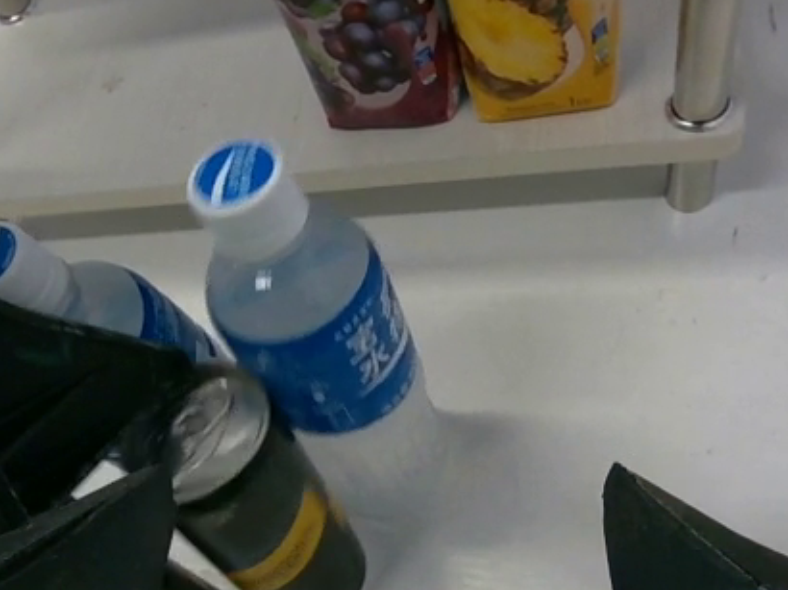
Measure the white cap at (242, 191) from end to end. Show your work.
Physical size ≈ 3.4 cm
Endpoints: (214, 148), (281, 249)
Apparent size = √((281 - 214)² + (249 - 148)²) = 121 px
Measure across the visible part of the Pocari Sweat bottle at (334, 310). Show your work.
Physical size ≈ 5.7 cm
Endpoints: (247, 368), (387, 277)
Apparent size = √((387 - 247)² + (368 - 277)²) = 167 px
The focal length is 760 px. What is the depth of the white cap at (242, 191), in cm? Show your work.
Distance = focal length × physical size / apparent size = 760 × 3.4 / 121 = 21.4 cm
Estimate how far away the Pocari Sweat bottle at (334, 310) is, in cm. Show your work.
Distance = focal length × physical size / apparent size = 760 × 5.7 / 167 = 25.9 cm
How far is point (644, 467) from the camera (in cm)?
36.1
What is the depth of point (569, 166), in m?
0.380
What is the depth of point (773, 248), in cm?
39.1
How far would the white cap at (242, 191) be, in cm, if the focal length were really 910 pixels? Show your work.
Distance = focal length × physical size / apparent size = 910 × 3.4 / 121 = 25.6 cm
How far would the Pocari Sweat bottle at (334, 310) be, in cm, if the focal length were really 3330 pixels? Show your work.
Distance = focal length × physical size / apparent size = 3330 × 5.7 / 167 = 113.7 cm
